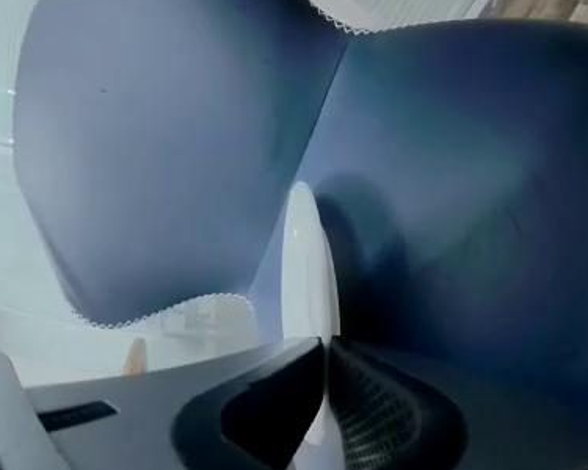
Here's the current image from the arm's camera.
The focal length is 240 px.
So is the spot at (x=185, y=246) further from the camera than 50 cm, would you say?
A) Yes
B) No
B) No
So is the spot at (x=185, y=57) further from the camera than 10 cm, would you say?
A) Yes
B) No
A) Yes
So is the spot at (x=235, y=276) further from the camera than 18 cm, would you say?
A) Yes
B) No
A) Yes
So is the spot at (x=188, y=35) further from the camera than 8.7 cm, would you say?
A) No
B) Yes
B) Yes
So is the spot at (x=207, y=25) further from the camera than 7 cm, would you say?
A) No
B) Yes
B) Yes
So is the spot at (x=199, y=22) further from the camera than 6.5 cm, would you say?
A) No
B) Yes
B) Yes
